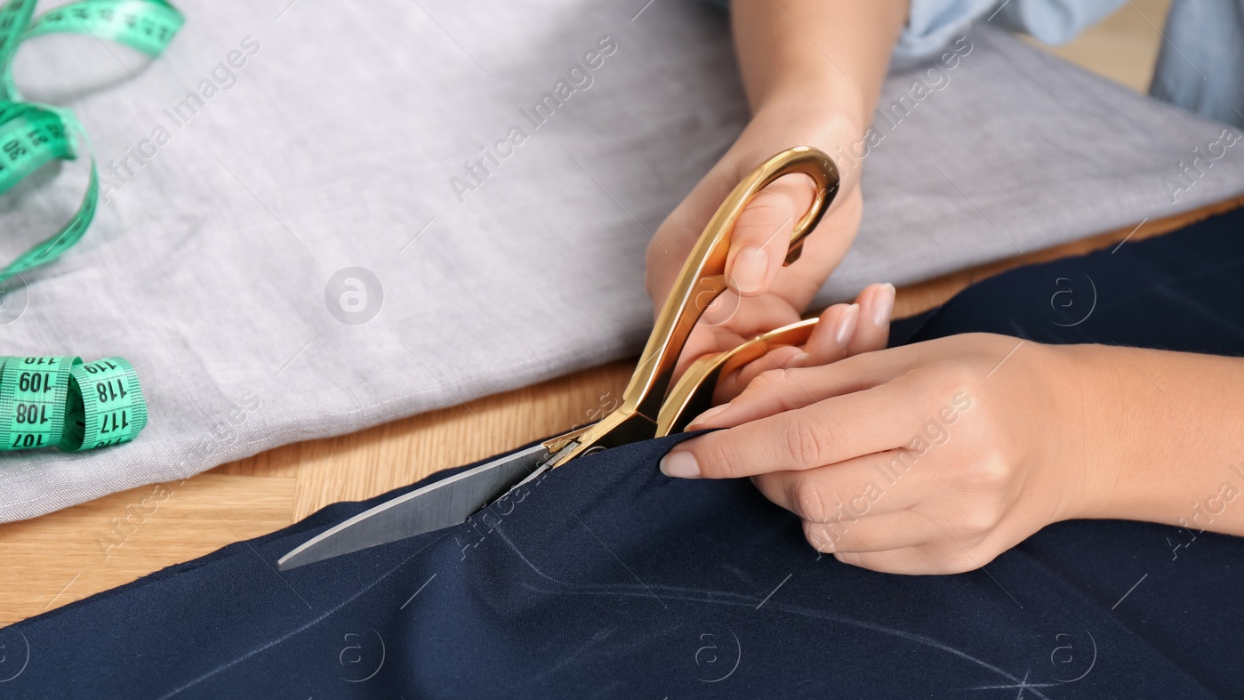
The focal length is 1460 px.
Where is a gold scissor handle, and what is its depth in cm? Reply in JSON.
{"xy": [698, 299], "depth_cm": 49.5}
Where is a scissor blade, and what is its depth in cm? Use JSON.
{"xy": [422, 508], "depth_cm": 45.6}
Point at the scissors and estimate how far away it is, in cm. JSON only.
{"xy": [639, 398], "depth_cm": 48.9}
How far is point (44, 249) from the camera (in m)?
0.571
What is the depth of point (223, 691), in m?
0.432
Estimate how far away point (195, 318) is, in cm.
56.6
